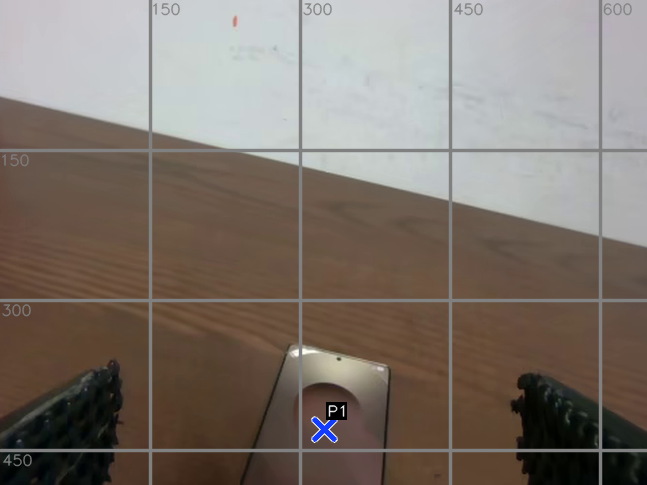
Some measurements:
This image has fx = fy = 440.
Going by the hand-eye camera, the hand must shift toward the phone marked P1 down.
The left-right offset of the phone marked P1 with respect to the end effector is three millimetres to the left.
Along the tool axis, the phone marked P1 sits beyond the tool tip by one hundred twenty-five millimetres.
